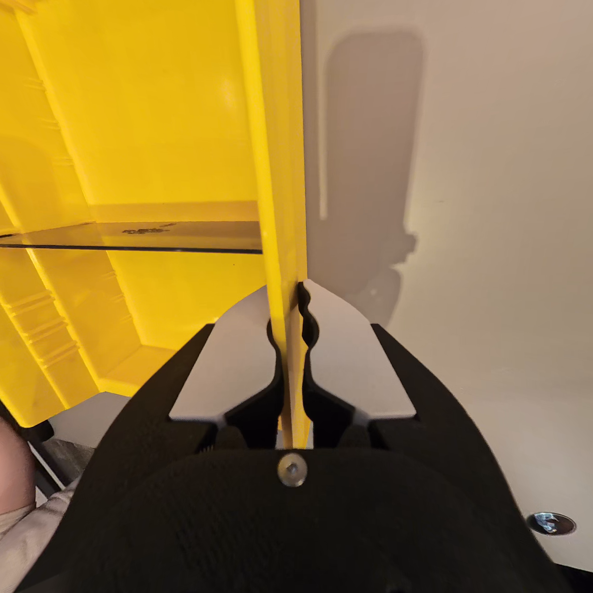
What's the camera's distance to pixel (402, 308)? Use m.
Answer: Around 0.178 metres.
Could you estimate how far the empty yellow bin at (160, 128) is from the camera? Use m.
Answer: Roughly 0.162 metres from the viewpoint.
Which of pixel (374, 239) and the round metal fitting at (552, 526) is at the greater distance from the camera?
Answer: It would be the round metal fitting at (552, 526).
When you look at this picture and think about how far things are from the camera, which would you say is nearer, pixel (73, 277) or pixel (413, 2)?
Answer: Pixel (413, 2) is closer to the camera.
what is distance of pixel (378, 20) to the camera
Use m.
Answer: Roughly 0.120 metres.
For pixel (431, 424) and pixel (37, 494), whose distance to the camera is larger?
Answer: Pixel (37, 494) is more distant.
distance pixel (431, 424) and the round metal fitting at (552, 526)
Use m.
Answer: Roughly 0.317 metres in a straight line.
